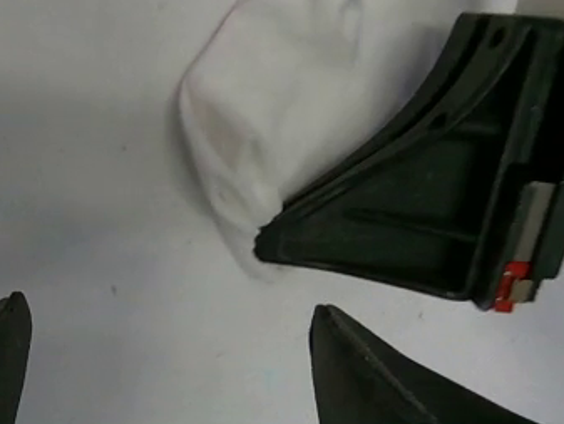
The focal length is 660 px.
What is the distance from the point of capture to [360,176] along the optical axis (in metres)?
0.25

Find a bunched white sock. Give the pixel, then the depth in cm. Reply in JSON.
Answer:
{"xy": [273, 84], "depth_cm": 25.4}

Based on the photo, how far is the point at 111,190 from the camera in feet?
0.72

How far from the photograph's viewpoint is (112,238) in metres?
0.22

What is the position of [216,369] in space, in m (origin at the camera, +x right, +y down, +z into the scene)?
(-0.028, 0.066, 0.271)

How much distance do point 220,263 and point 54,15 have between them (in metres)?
0.11

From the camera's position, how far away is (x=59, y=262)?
0.21 m

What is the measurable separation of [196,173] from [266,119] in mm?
36

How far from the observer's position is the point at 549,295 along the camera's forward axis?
439mm

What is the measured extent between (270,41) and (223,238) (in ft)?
0.25

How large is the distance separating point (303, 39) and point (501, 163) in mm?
86

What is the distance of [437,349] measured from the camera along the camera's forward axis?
373 millimetres

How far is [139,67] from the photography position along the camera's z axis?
0.22 metres

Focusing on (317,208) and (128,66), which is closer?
(128,66)

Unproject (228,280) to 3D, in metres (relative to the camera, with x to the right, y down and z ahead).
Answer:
(-0.022, 0.028, 0.264)

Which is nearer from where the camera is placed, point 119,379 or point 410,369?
point 410,369

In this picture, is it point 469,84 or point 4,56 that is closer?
point 4,56

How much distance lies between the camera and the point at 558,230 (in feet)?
0.77
